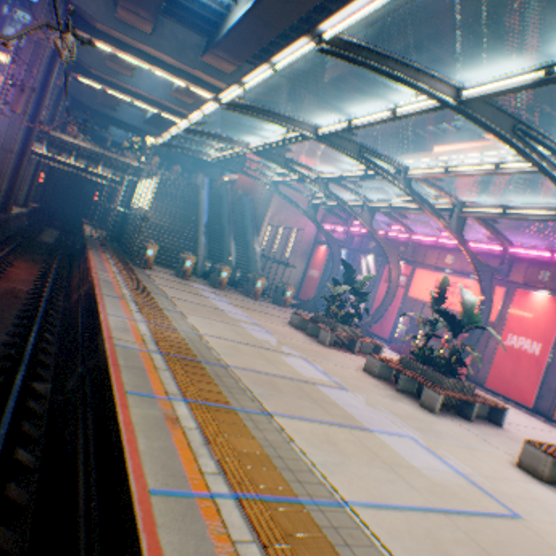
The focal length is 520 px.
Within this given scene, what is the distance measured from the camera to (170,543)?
4630 mm

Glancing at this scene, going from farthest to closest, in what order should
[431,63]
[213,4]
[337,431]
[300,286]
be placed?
1. [300,286]
2. [213,4]
3. [431,63]
4. [337,431]

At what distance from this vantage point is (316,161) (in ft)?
131

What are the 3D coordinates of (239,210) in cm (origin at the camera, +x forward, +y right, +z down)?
(4284, -277, -539)

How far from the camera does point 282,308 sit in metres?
29.8

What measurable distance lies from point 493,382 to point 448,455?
11.8m

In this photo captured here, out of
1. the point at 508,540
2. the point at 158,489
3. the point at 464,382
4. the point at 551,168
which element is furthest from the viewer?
the point at 464,382

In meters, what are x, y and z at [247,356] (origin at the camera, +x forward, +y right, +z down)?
(13.34, -0.67, 2.03)

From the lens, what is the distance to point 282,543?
198 inches

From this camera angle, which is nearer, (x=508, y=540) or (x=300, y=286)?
(x=508, y=540)

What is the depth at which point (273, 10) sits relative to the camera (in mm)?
25368

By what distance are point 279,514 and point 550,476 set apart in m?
6.95

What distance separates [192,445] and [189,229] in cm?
3116

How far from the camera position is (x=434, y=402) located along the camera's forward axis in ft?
43.0

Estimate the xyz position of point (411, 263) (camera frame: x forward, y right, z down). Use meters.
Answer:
(27.86, 7.56, -0.76)

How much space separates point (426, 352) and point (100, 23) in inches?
1205

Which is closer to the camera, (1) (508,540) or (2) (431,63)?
(1) (508,540)

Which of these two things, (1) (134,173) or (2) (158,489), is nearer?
(2) (158,489)

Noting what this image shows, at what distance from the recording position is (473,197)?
185ft

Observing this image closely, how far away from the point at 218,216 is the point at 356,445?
33.6 metres

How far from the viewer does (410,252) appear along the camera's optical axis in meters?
26.8

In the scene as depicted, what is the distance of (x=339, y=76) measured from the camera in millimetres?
34275

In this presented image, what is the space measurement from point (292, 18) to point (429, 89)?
58.9 feet
